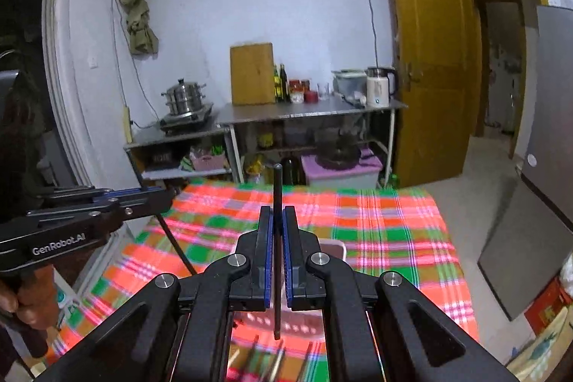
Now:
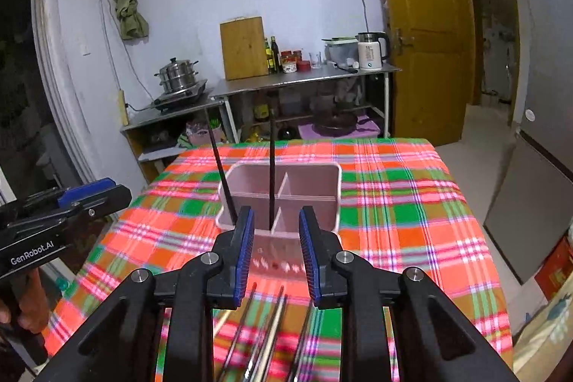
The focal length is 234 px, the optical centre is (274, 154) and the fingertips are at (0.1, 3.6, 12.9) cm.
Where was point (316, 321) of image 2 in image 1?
[310, 371]
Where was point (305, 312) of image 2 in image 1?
[301, 364]
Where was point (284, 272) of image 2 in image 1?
[285, 329]
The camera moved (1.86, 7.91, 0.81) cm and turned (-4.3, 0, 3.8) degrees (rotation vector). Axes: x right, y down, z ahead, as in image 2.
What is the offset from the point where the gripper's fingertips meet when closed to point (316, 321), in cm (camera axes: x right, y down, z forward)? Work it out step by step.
In image 1: (310, 371)
Lens distortion: too large to triangulate
Depth: about 23.5 cm
Right of the camera: about 5.2 cm
Down from the camera: about 20.9 cm
From the fingertips = (right, down, depth) - fingertips = (5.2, 20.9, 23.5) - (0.1, 3.6, 12.9) = (5.1, 17.3, 10.6) cm
If I closed now, would that point be between the fingertips? no
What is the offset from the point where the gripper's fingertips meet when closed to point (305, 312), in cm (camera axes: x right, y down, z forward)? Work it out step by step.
In image 1: (301, 364)
Lens distortion: too large to triangulate
Depth: about 24.9 cm
Right of the camera: about 4.0 cm
Down from the camera: about 20.3 cm
From the fingertips = (right, down, depth) - fingertips = (4.0, 20.3, 24.9) - (0.1, 3.6, 12.9) = (3.9, 16.7, 12.0) cm
If I closed now, would that point be between the fingertips? no
